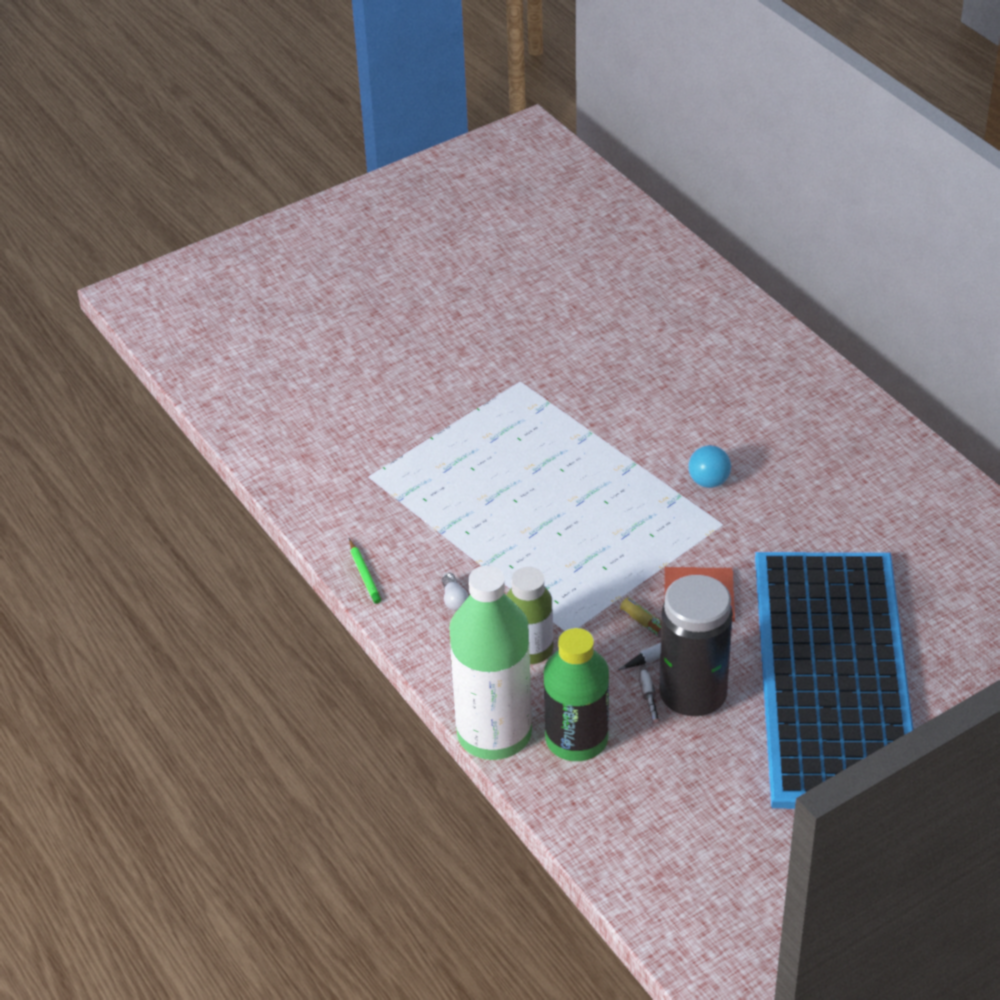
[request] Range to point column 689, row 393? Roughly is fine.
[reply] Approx. 7 ft.
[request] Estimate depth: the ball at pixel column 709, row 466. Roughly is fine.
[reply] Approx. 7 ft.
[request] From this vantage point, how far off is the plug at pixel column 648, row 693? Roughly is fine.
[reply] Approx. 6 ft.
